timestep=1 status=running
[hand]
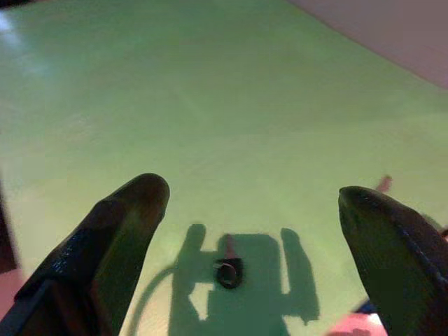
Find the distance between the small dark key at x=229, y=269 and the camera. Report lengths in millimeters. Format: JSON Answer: {"estimate_mm": 214}
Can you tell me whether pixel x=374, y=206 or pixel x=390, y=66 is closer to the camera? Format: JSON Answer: {"estimate": "pixel x=374, y=206"}
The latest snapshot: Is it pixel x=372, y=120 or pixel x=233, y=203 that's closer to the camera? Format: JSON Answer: {"estimate": "pixel x=233, y=203"}
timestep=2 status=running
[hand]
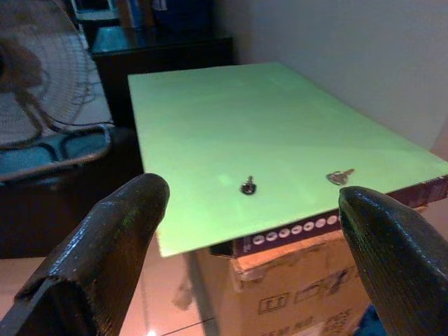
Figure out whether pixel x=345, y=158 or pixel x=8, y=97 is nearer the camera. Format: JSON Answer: {"estimate": "pixel x=345, y=158"}
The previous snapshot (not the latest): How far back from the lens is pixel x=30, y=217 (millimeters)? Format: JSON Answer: {"estimate_mm": 246}
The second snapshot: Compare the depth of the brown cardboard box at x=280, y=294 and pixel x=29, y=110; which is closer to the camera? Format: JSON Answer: {"estimate": "brown cardboard box at x=280, y=294"}
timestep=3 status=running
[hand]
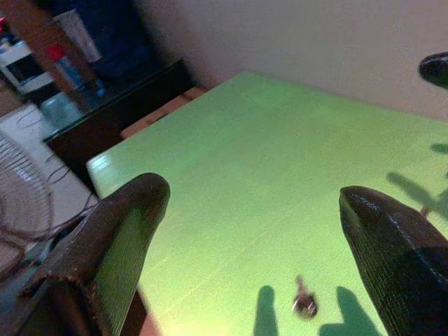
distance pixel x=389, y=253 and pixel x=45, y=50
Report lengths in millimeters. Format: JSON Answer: {"estimate_mm": 1275}
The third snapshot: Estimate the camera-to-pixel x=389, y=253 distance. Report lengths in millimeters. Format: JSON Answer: {"estimate_mm": 72}
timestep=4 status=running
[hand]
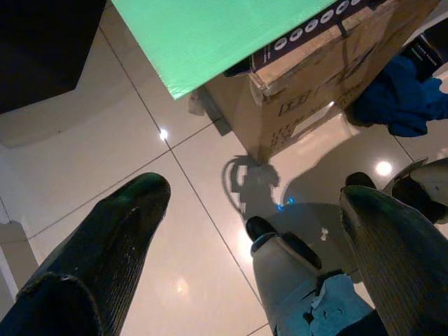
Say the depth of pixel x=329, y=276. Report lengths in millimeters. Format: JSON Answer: {"estimate_mm": 237}
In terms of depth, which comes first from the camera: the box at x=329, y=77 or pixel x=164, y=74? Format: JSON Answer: {"estimate": "pixel x=164, y=74"}
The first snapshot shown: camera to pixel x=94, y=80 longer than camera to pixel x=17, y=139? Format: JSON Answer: {"estimate": true}
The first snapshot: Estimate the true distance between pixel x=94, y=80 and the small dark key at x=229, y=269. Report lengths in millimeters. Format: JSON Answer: {"estimate_mm": 279}
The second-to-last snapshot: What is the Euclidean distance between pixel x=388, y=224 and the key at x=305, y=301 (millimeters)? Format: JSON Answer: {"estimate_mm": 235}
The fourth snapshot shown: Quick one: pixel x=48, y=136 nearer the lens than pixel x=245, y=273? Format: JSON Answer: {"estimate": false}
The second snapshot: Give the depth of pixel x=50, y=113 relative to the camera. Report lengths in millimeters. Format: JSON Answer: {"estimate_mm": 862}
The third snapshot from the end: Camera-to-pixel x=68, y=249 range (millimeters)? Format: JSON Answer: {"estimate_mm": 61}
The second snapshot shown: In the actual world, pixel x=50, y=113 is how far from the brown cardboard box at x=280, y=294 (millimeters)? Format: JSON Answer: {"estimate_mm": 843}
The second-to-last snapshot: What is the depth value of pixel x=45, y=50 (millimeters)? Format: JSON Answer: {"estimate_mm": 1023}
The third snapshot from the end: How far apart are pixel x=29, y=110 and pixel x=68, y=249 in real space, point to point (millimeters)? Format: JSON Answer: {"estimate_mm": 965}
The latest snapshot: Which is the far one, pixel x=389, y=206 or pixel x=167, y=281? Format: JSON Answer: {"estimate": "pixel x=167, y=281"}
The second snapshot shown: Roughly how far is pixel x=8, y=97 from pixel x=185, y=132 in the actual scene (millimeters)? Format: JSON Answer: {"estimate_mm": 597}
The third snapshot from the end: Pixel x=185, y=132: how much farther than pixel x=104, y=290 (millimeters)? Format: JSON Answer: {"estimate_mm": 466}
